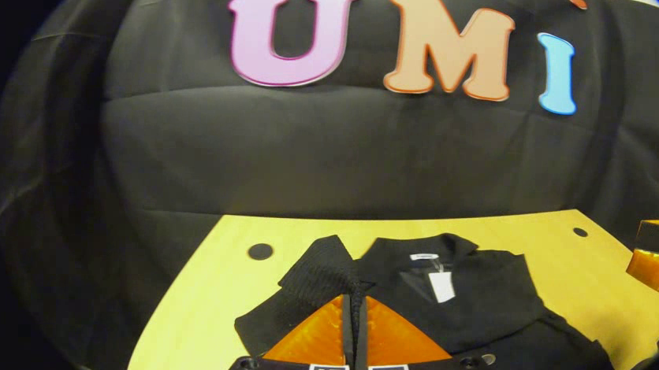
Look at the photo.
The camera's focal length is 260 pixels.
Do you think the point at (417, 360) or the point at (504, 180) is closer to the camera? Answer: the point at (417, 360)
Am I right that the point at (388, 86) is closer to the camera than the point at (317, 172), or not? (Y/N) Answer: Y
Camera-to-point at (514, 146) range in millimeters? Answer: 484 millimetres
